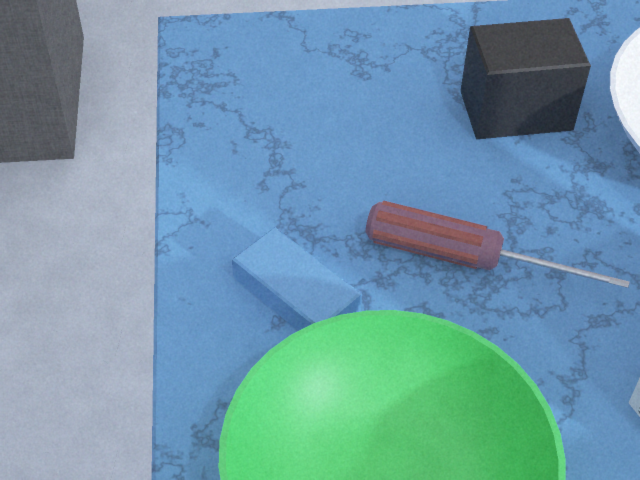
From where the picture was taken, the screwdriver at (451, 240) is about 55.2 centimetres away.
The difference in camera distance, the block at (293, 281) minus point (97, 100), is -148.5 centimetres.
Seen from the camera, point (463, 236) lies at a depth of 55.0 centimetres.
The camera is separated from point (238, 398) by 46.4 centimetres.
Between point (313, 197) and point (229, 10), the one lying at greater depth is point (229, 10).
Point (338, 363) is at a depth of 49.9 centimetres.
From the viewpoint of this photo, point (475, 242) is 54.9 centimetres away.
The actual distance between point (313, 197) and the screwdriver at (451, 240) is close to 8.7 centimetres.
